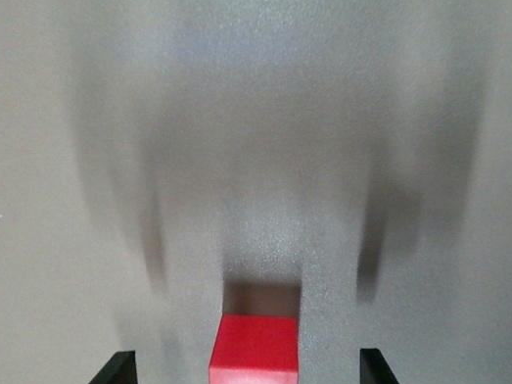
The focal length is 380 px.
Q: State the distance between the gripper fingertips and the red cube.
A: 2.2 cm
